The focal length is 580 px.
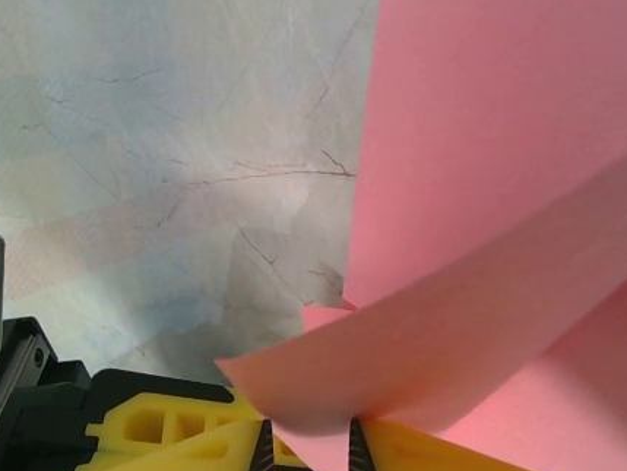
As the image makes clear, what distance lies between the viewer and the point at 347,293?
0.133 metres

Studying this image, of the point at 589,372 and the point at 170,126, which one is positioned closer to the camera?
the point at 589,372

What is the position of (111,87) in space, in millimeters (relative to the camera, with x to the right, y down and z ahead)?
(-65, -48, 182)

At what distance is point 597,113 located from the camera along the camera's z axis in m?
0.082

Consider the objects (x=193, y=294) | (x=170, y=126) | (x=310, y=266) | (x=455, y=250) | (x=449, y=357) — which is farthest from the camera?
(x=193, y=294)

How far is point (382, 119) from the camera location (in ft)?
0.360

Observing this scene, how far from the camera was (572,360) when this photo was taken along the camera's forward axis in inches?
3.82

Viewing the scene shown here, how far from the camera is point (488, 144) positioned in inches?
3.77

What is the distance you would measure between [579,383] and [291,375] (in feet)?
0.160

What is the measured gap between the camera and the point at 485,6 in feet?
0.291

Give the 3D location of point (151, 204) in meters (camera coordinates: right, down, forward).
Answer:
(-0.053, -0.010, 0.187)

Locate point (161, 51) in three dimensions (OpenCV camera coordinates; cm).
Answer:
(-4.2, -5.0, 15.6)

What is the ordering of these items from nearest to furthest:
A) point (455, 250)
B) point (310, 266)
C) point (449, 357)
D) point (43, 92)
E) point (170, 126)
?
point (449, 357) < point (455, 250) < point (310, 266) < point (170, 126) < point (43, 92)

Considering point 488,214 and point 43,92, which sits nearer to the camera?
point 488,214

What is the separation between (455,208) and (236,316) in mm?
88

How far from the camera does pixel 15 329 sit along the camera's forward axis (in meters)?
0.175

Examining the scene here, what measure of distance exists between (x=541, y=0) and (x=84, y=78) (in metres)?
0.158

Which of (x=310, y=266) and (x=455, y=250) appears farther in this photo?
(x=310, y=266)

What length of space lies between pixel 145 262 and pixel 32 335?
0.144 feet

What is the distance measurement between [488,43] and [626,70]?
21mm

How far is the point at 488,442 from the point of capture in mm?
116

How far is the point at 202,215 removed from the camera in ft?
0.547

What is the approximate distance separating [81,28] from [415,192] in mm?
135
